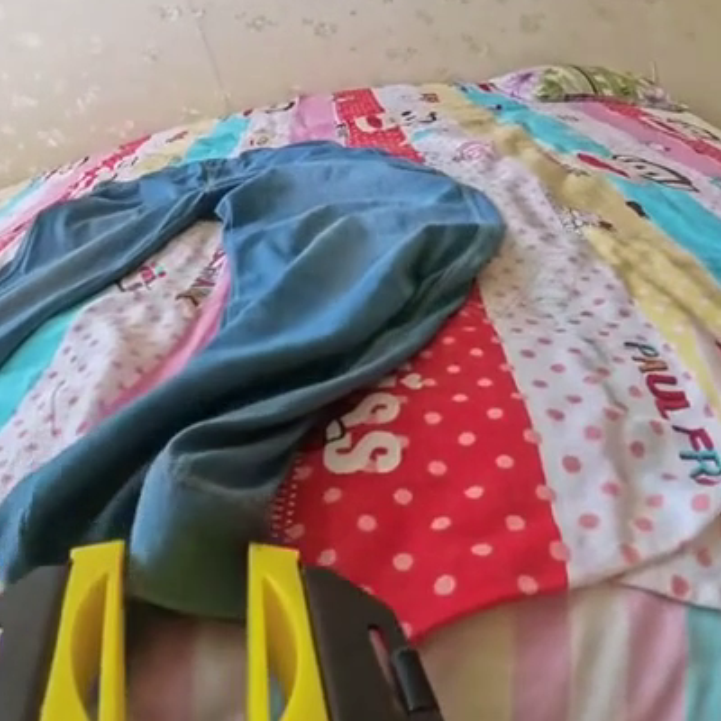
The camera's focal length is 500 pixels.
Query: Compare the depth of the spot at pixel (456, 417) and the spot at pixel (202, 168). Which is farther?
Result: the spot at pixel (202, 168)
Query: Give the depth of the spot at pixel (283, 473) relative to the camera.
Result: 22 cm
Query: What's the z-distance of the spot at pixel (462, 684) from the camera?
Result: 16 cm
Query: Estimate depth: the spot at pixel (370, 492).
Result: 22 cm
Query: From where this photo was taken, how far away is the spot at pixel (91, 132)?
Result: 165 cm
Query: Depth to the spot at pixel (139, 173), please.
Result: 109 cm
